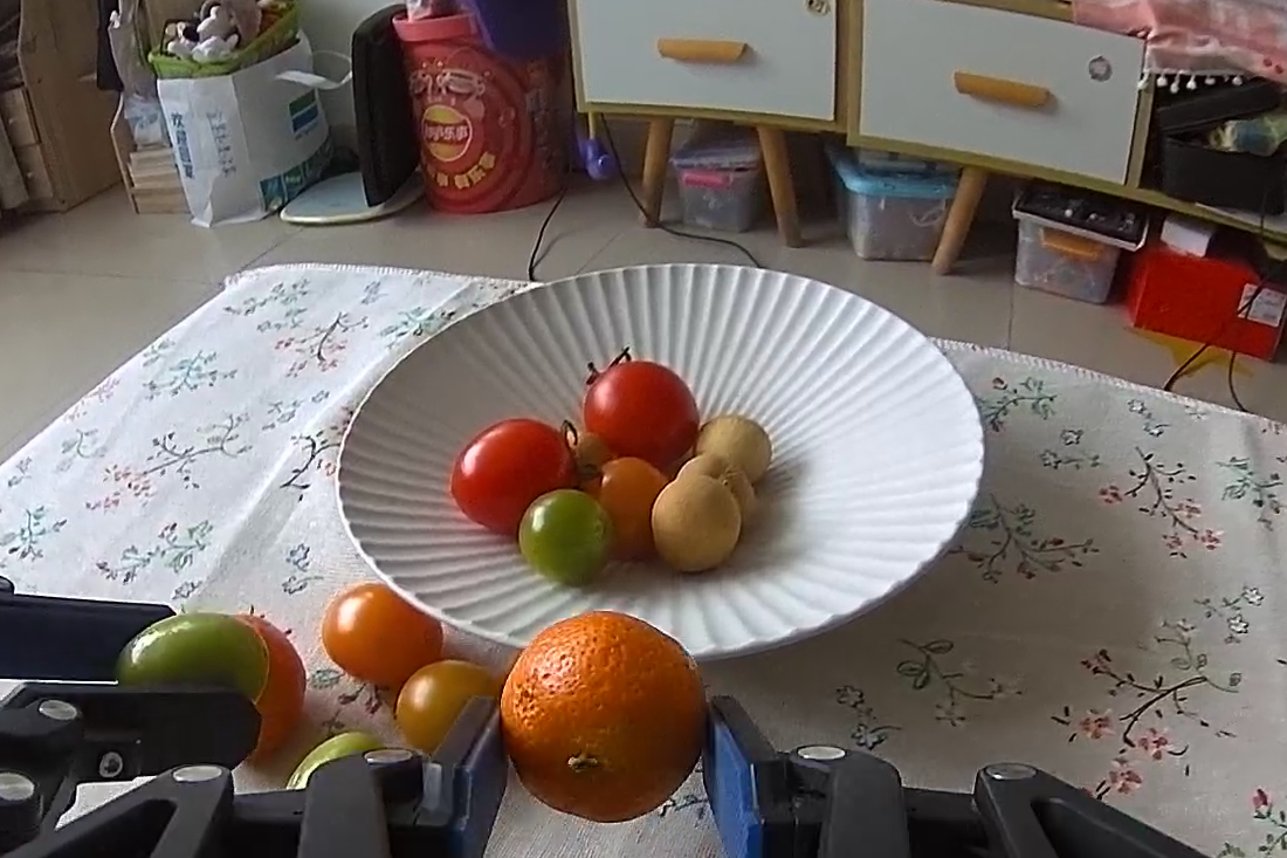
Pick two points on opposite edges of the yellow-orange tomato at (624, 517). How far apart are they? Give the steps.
Actual size ≈ 3.1 cm
Edges: (617, 556), (636, 458)
Size in the image = √((636 - 617)² + (556 - 458)²) = 100 px
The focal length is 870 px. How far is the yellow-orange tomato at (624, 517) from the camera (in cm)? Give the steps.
Distance from the camera = focal length · actual size / size in the image = 870 · 3.1 / 100 = 27.0 cm
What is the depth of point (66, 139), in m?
1.74
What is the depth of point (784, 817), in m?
0.09
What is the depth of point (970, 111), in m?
0.95
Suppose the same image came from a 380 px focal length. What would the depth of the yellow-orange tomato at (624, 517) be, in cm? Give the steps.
Distance from the camera = focal length · actual size / size in the image = 380 · 3.1 / 100 = 11.8 cm
